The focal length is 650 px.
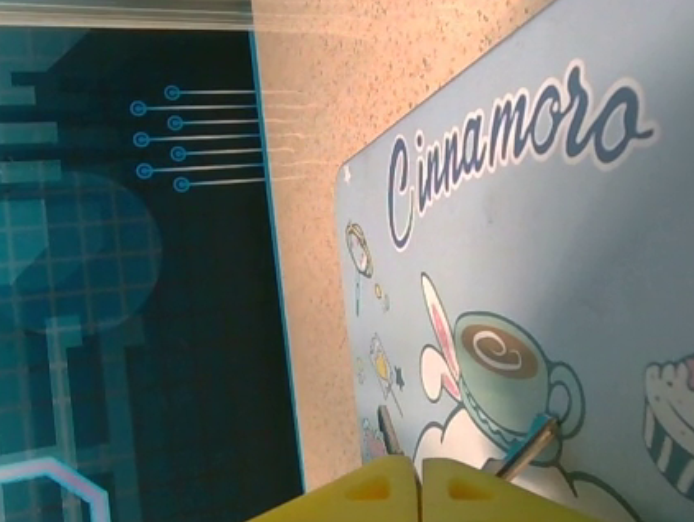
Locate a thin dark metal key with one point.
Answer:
(527, 447)

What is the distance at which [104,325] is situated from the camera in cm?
73.3

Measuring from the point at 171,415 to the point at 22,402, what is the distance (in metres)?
0.149

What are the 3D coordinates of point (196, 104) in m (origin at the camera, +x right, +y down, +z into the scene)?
(-0.177, -0.186, 0.783)

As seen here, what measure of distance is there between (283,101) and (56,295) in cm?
33.3

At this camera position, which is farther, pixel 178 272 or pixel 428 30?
pixel 178 272

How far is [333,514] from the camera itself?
7.5 centimetres

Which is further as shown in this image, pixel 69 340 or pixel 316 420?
pixel 69 340

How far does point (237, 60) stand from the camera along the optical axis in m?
0.801

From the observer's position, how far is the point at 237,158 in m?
0.790

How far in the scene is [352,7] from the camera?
39.2cm

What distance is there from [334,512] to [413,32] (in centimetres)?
27.3

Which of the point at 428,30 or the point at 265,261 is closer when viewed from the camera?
the point at 428,30

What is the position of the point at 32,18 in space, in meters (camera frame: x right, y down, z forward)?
(-0.343, -0.265, 0.733)

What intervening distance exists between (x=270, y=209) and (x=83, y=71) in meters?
0.258

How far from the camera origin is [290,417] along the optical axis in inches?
30.50

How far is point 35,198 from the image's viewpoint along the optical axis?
0.727 metres

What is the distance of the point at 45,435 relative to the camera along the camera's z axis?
0.706 m

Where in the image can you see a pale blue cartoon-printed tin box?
[673, 181]
